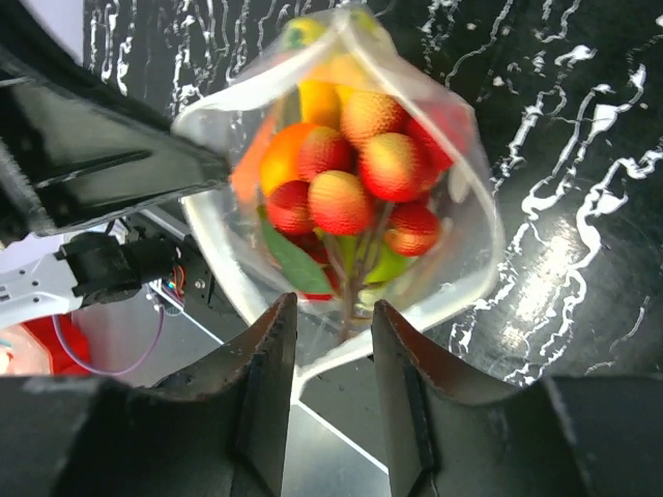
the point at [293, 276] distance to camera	264 mm
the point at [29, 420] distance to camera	32 mm
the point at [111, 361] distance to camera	806 mm
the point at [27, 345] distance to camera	808 mm
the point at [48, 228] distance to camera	176 mm
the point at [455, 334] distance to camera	390 mm
